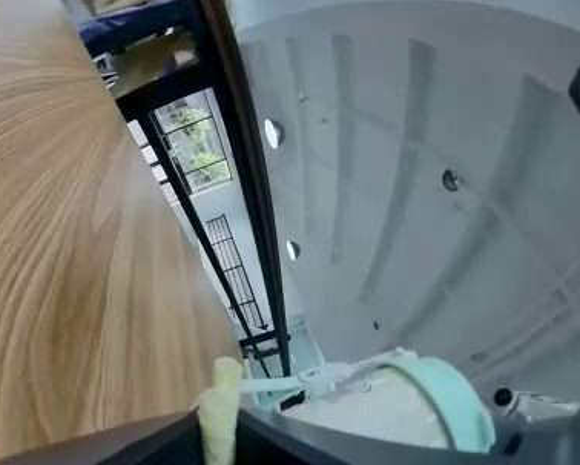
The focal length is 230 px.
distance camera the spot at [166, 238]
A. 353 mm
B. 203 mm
A. 353 mm
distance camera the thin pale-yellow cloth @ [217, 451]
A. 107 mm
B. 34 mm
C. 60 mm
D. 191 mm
C. 60 mm
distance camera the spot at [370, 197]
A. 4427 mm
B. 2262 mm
A. 4427 mm
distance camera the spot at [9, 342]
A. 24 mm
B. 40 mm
B. 40 mm
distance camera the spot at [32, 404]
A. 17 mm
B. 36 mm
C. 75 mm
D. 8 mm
B. 36 mm
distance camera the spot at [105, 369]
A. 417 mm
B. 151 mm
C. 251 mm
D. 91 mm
D. 91 mm
